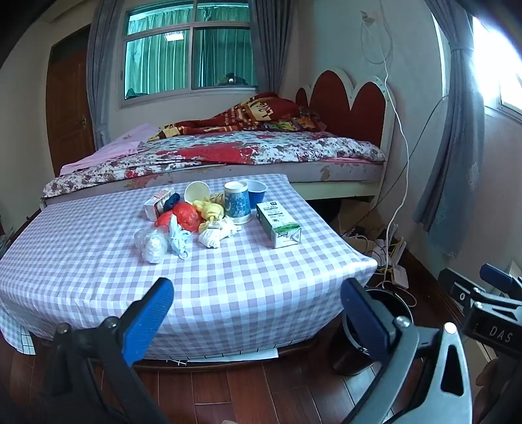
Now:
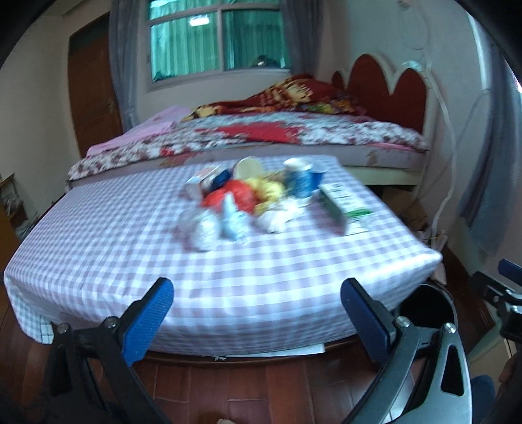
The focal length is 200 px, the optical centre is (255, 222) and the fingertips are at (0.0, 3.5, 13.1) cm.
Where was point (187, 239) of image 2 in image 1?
[141, 254]
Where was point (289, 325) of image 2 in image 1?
[223, 327]
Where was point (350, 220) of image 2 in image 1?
[279, 234]
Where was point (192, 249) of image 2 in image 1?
[145, 262]
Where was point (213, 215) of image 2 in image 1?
[161, 234]
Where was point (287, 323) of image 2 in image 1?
[220, 324]
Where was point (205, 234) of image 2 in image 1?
[154, 250]
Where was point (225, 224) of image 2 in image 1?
[171, 241]
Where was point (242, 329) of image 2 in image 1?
[183, 328]
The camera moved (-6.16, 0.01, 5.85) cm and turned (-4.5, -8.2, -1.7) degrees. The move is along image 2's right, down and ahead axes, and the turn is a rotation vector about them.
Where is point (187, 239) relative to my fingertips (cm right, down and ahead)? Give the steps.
In image 1: (141, 254)
Lens distortion: too large to triangulate
Depth ≈ 33.7 cm
Right of the camera ≈ -11.9 cm
Down from the camera ≈ 2.9 cm
From the fingertips = (right, down, depth) - fingertips = (-11.9, 2.9, 33.7) - (0.0, 3.5, 13.1) = (-11.9, -0.6, 20.6) cm
Between the fingers? no
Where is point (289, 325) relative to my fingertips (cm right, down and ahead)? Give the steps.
In image 1: (223, 327)
Lens distortion: too large to triangulate
Depth ≈ 25.9 cm
Right of the camera ≈ 4.9 cm
Down from the camera ≈ 14.9 cm
From the fingertips = (right, down, depth) - fingertips = (4.9, 14.9, 25.9) - (0.0, 3.5, 13.1) = (4.9, 11.4, 12.8) cm
Between the fingers? no
